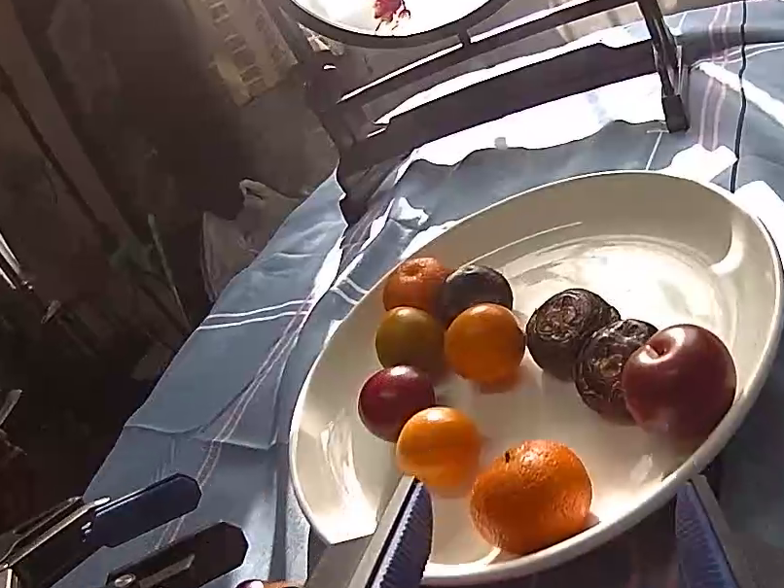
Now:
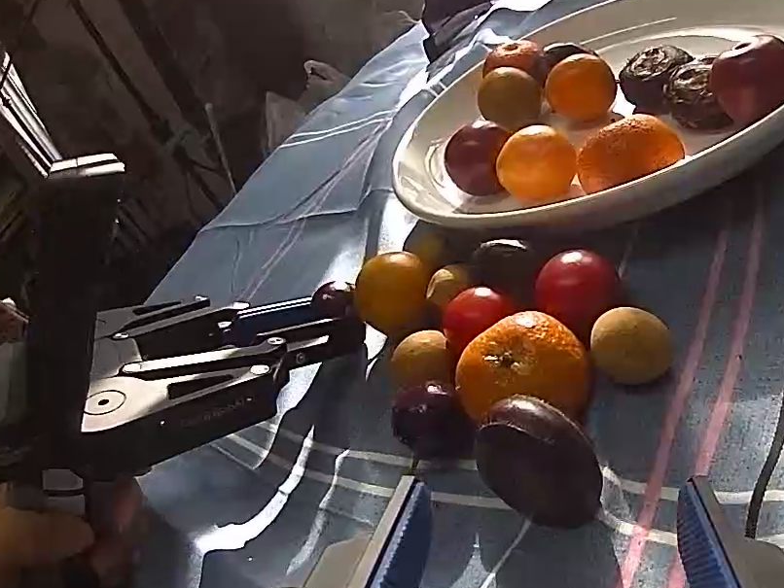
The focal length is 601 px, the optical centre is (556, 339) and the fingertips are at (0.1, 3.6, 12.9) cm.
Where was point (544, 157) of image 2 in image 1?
[445, 452]
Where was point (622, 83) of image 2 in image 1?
[529, 341]
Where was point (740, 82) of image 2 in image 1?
[658, 398]
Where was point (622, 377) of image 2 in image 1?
out of view
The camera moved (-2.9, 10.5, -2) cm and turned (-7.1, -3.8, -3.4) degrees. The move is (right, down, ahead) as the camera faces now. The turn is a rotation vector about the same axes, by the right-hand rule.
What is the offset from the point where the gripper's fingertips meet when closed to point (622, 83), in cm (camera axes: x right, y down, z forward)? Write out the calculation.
In image 1: (529, 341)
Lens distortion: too large to triangulate
Depth by eye: about 30.2 cm
Right of the camera: about 3.5 cm
Down from the camera: about -13.9 cm
Offset = (right, down, depth) - fingertips = (3.5, -13.9, 30.2) - (0.1, 3.6, 12.9) = (3.4, -17.5, 17.3) cm
Between the fingers? no
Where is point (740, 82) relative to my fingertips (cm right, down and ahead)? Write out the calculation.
In image 1: (658, 398)
Lens distortion: too large to triangulate
Depth by eye: about 22.4 cm
Right of the camera: about 7.6 cm
Down from the camera: about -10.7 cm
Offset = (right, down, depth) - fingertips = (7.6, -10.7, 22.4) - (0.1, 3.6, 12.9) = (7.5, -14.3, 9.5) cm
Between the fingers? no
